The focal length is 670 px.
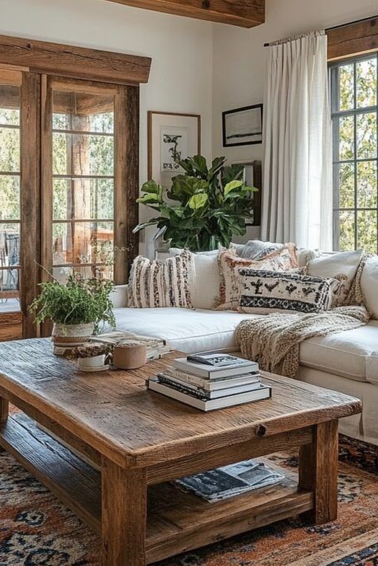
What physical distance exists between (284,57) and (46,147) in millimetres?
2022

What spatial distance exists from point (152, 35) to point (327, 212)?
2292 mm

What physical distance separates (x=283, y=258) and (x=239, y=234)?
4.14 feet

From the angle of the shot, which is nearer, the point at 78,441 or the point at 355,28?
the point at 78,441

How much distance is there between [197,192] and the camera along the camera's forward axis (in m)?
5.29

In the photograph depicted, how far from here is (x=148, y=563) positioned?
1.99 m

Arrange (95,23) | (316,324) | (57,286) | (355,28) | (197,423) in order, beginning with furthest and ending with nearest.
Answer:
(95,23)
(355,28)
(316,324)
(57,286)
(197,423)

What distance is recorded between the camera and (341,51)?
477 centimetres

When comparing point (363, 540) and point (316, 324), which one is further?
point (316, 324)

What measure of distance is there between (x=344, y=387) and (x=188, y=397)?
127cm

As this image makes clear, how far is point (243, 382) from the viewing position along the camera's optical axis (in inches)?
87.9

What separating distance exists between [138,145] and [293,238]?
1.67 m

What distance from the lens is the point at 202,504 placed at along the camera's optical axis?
2215 mm

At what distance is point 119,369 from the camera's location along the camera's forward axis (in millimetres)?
2667

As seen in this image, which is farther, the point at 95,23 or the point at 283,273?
the point at 95,23

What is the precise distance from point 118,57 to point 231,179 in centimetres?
140

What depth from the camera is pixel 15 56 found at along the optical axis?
5128 millimetres

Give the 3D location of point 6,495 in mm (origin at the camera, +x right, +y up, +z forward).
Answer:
(-674, -783, 2567)

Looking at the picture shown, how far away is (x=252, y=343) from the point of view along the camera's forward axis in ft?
11.9

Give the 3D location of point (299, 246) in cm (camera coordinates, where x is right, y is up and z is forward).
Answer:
(84, 28, 502)

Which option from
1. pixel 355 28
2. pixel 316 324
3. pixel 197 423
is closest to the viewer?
pixel 197 423

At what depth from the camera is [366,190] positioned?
4804 mm

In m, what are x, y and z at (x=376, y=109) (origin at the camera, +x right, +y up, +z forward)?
(1.33, 1.23, 4.65)
